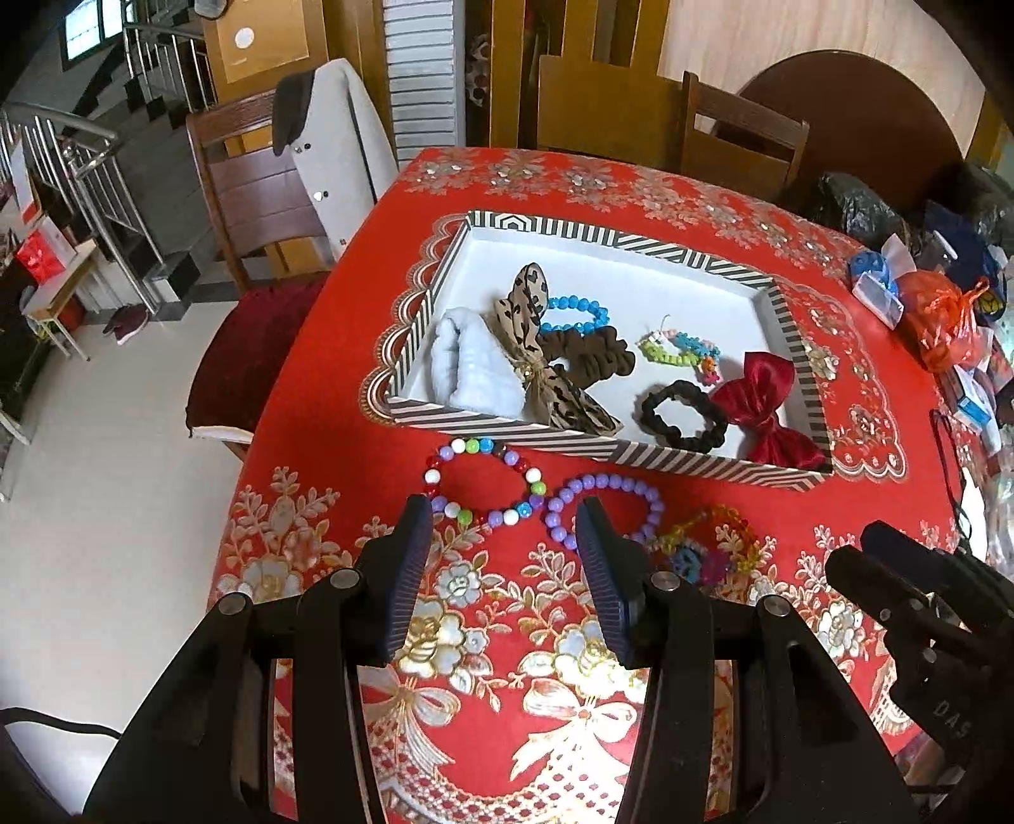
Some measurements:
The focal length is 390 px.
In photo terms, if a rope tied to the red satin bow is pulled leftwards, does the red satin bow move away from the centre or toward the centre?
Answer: toward the centre
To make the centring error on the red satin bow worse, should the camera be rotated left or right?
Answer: left
